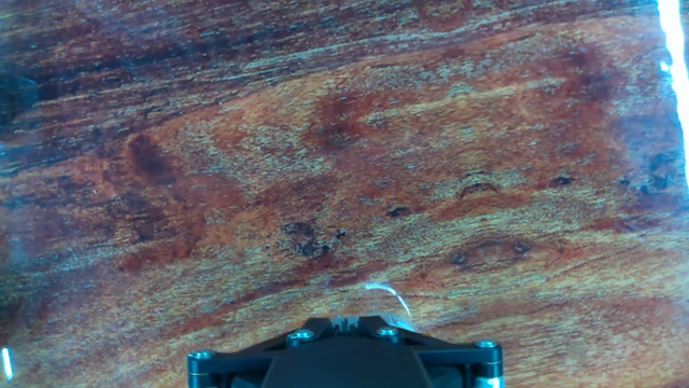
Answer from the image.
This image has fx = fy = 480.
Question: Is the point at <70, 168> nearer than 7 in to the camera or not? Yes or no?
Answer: No

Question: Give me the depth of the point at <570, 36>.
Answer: 17.4 in

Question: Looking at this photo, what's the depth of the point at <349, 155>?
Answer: 17.6 in

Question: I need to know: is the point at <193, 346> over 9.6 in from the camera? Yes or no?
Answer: Yes

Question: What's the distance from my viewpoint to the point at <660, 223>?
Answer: 17.5 in

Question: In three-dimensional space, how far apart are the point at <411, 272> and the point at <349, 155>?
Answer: 4.8 in

